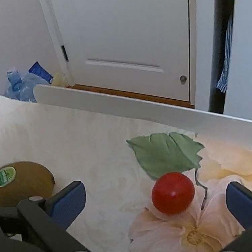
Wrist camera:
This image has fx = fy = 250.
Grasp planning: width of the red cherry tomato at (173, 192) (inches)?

1.2 in

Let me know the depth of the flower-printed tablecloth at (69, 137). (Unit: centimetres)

25.6 cm

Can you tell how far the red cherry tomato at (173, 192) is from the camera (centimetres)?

18.1 cm

